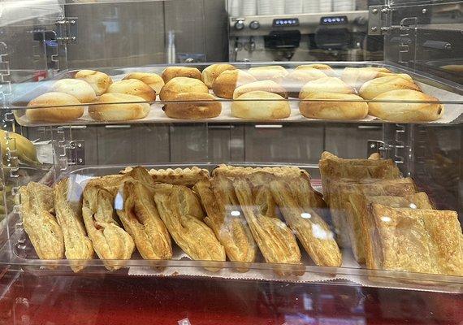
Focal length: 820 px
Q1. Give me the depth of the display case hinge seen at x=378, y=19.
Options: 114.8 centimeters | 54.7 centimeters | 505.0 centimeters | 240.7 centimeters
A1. 114.8 centimeters

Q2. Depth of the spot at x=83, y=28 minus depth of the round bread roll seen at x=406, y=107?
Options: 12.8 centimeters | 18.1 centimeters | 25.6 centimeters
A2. 18.1 centimeters

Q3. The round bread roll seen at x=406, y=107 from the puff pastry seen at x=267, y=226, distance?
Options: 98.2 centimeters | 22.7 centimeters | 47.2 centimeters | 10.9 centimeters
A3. 22.7 centimeters

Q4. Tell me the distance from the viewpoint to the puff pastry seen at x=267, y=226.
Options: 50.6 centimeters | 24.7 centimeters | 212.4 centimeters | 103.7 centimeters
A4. 103.7 centimeters

